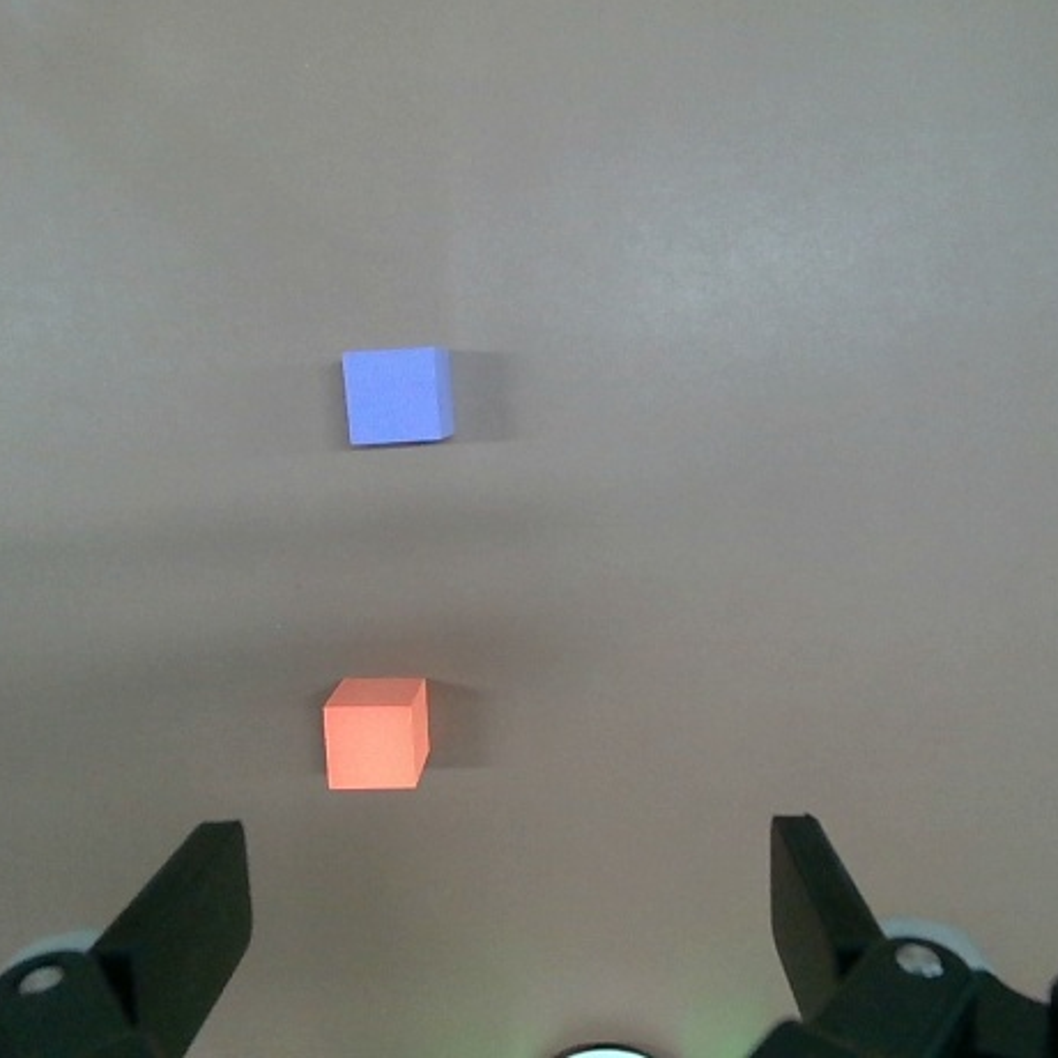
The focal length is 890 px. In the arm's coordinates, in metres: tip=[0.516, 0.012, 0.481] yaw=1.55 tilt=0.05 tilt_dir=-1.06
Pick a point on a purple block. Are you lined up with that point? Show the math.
Purple block: at (396, 399)
Spot straight below the gripper: (577, 497)
Error right in the image: about -0.115 m
Error up in the image: about 0.072 m
Image right, in the arm's axes = (cos(yaw), sin(yaw)) = (cos(1.55), sin(1.55)) = (0.021, 1.000)
Image up, in the arm's axes = (-sin(yaw), cos(yaw)) = (-1.000, 0.021)
Move = error right * image right + error up * image up = -0.115 * (0.021, 1.000) + 0.072 * (-1.000, 0.021) = (-0.074, -0.113) m
New position = tip + move = (0.516, 0.012) + (-0.074, -0.113) = (0.442, -0.101) m
Distance to move = sqrt((-0.074)^2 + (-0.113)^2) = 0.135 m
Lined up (within 0.02 m)? 0.135 >= 0.02, so no
